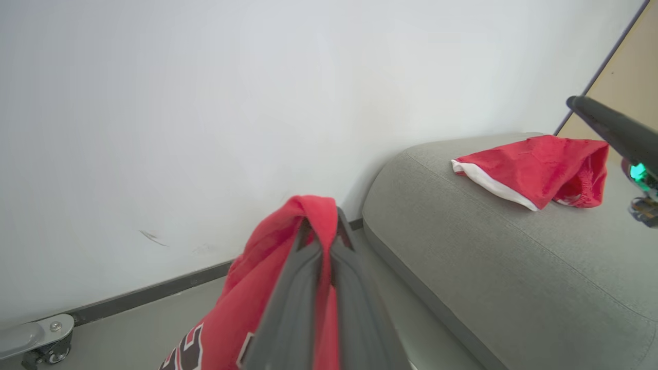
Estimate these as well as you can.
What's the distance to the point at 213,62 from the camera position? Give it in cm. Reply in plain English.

It's 34.1cm away.

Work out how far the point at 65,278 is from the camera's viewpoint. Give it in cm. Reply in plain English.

The point at 65,278 sits about 38.6cm away.

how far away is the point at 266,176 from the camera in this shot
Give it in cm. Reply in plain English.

The depth is 50.4cm.

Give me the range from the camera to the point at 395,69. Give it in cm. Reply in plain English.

I'd estimate 52.2cm.

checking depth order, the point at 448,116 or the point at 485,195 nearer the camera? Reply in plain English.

That would be the point at 485,195.

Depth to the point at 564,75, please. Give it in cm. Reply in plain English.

The depth is 110.8cm.

